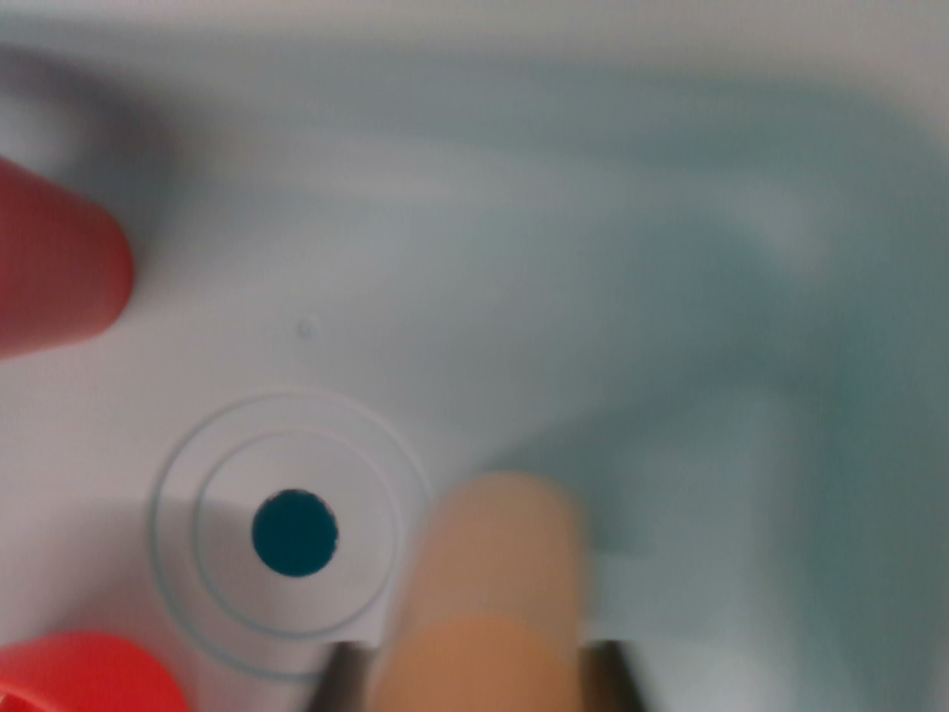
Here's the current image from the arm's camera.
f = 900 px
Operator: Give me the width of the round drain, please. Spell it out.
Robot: fifty-nine millimetres
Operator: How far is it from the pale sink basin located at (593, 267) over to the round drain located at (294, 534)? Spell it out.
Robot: eighty-one millimetres
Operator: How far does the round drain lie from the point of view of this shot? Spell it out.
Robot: one hundred eighty-six millimetres
